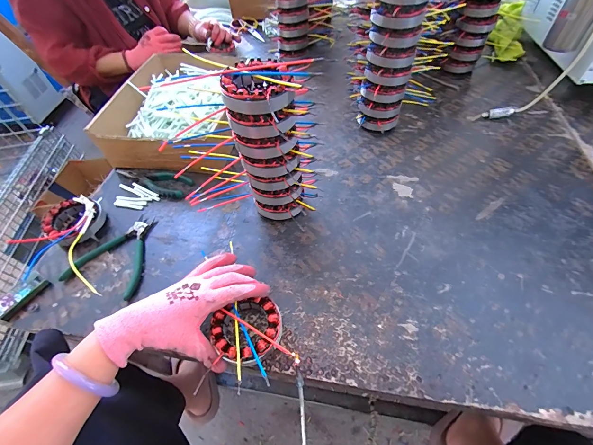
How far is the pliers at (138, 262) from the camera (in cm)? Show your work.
Edges: (153, 220), (128, 301)
Real size across the view ≈ 13.7 cm
Size in pixels = sqrt((153 - 128)^2 + (301 - 220)^2) = 85 px
Focal length ≈ 280 px
Distance = focal length * real size / size in pixels = 280 * 13.7 / 85 = 45.1 cm
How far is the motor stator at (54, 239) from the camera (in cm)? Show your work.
Edges: (89, 198), (90, 291)
Real size across the view ≈ 14.7 cm
Size in pixels = sqrt((90 - 89)^2 + (291 - 198)^2) = 93 px
Distance = focal length * real size / size in pixels = 280 * 14.7 / 93 = 44.3 cm
